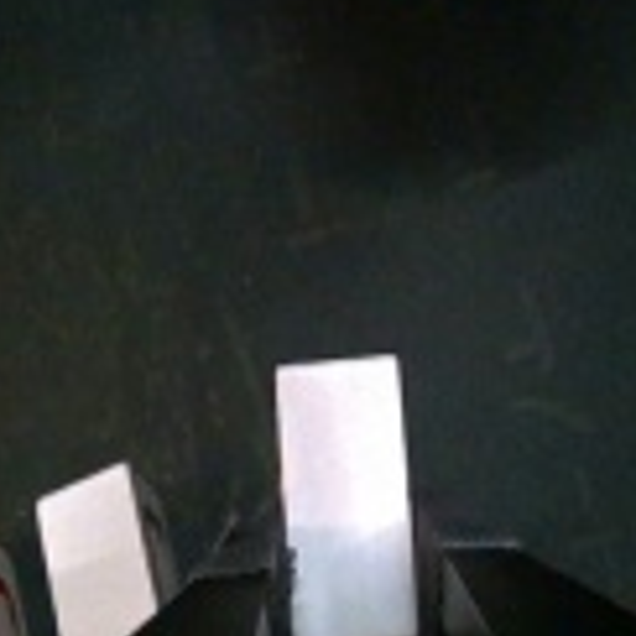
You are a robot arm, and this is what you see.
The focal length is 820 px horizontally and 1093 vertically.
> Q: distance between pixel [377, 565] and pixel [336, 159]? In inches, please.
4.8 inches
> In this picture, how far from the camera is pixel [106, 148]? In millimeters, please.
240 millimeters
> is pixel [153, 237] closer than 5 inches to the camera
No
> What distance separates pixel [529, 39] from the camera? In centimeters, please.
24.5 centimeters
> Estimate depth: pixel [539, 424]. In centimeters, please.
21.5 centimeters
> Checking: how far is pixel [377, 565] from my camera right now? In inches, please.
5.2 inches
